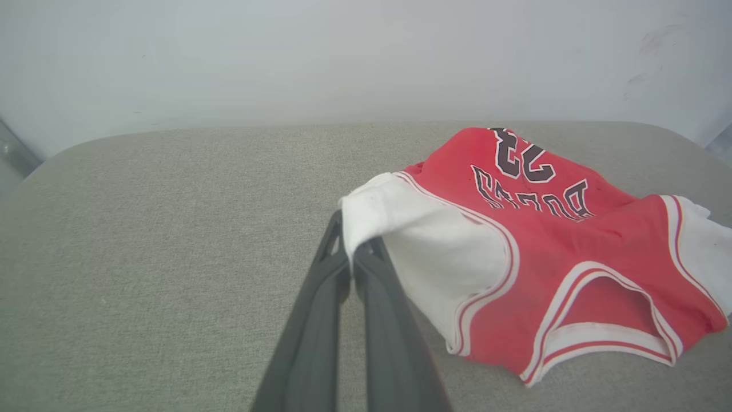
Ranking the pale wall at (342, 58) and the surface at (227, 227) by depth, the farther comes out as the pale wall at (342, 58).
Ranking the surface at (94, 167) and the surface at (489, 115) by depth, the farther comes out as the surface at (489, 115).
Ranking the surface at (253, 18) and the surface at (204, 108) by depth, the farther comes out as the surface at (204, 108).
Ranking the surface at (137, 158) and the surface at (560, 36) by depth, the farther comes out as the surface at (560, 36).
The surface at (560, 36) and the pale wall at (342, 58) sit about 44.0 centimetres from each other.
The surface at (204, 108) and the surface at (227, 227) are 40.1 centimetres apart.
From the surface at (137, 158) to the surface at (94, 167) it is 5.2 centimetres.
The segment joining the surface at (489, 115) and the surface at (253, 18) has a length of 52.9 centimetres.
